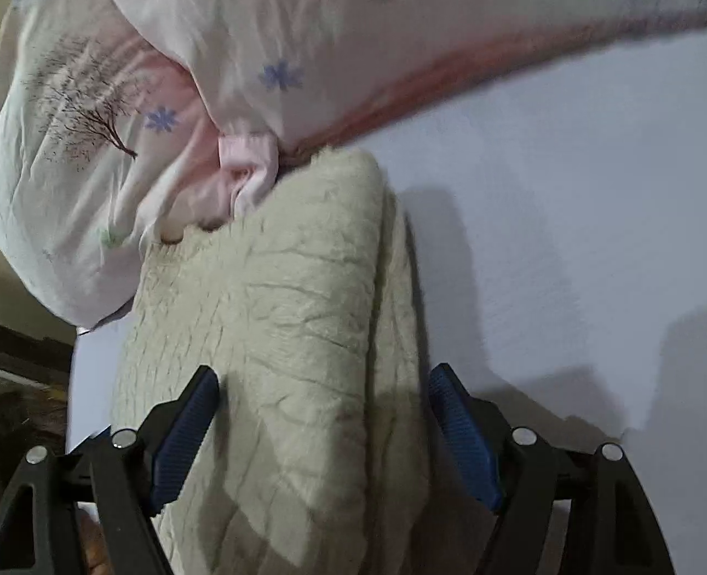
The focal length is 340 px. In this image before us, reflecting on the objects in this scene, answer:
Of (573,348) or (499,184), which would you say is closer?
(573,348)

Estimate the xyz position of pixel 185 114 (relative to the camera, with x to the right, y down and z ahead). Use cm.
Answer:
(-12.4, -13.3, 20.1)

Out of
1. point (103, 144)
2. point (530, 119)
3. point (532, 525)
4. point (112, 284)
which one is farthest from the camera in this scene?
point (112, 284)

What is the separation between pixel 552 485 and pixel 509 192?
11.3cm

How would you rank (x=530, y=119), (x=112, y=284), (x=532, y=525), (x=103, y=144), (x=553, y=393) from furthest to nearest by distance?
(x=112, y=284)
(x=103, y=144)
(x=530, y=119)
(x=553, y=393)
(x=532, y=525)

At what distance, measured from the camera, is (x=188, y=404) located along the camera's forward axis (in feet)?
0.29

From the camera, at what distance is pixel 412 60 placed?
153 mm

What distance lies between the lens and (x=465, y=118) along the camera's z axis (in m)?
0.15

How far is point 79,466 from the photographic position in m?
0.05

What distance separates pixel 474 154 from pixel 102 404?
0.43 metres

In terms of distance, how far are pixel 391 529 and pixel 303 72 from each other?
0.715 feet

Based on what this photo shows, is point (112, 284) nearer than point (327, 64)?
No

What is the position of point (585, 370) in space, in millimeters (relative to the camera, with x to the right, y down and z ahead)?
(76, 26, 85)

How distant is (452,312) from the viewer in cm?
12.2

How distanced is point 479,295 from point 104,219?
30.6cm

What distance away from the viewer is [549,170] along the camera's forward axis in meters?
0.12

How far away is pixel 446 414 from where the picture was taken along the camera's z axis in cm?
9.2

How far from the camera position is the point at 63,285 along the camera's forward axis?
0.986 ft

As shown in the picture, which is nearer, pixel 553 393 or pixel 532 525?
pixel 532 525

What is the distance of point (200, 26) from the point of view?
135 millimetres

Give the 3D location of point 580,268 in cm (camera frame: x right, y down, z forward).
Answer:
(8.3, -0.7, 9.9)

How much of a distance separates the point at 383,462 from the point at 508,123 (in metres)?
0.16

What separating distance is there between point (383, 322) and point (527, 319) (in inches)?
2.03
